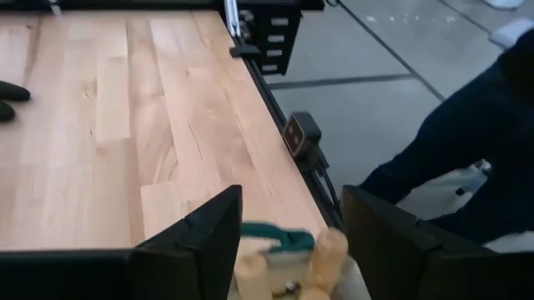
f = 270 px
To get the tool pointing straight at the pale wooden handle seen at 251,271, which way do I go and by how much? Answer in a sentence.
Move the gripper 2.0 cm to the left and 5.3 cm down.
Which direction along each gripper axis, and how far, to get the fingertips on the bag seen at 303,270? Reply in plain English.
0.9 cm to the right, 6.1 cm down and 2.6 cm forward from the fingertips.
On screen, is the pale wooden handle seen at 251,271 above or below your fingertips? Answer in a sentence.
In the photo, the pale wooden handle seen at 251,271 is below the fingertips.
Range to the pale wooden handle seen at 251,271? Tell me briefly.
Estimated at 14.3 cm.
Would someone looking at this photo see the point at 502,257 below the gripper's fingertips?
Yes.
